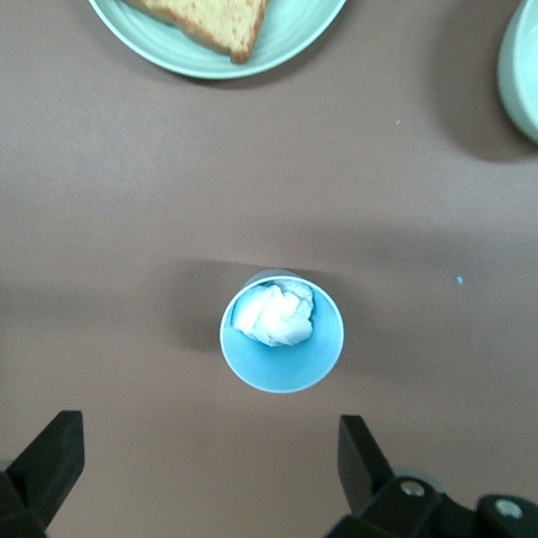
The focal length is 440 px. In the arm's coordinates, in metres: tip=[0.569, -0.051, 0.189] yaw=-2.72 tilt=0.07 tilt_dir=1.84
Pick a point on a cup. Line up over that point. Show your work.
Cup: pixel (284, 369)
Spot straight below the gripper: (225, 337)
Error right in the image ≈ 0.040 m
Error up in the image ≈ -0.026 m
Image right, in the arm's axes = (cos(yaw), sin(yaw)) = (cos(-2.72), sin(-2.72)) = (-0.912, -0.409)
Image up, in the arm's axes = (-sin(yaw), cos(yaw)) = (0.409, -0.912)
Move = error right · image right + error up · image up = 0.040 · (-0.912, -0.409) + (-0.026) · (0.409, -0.912) = (-0.047, 0.007) m
Target = tip + move = (0.569, -0.051) + (-0.047, 0.007) = (0.522, -0.044) m
Length of the move = √((-0.047)² + 0.007²) = 0.048 m
Already lined up (within 0.02 m)? 0.048 ≥ 0.02, so no
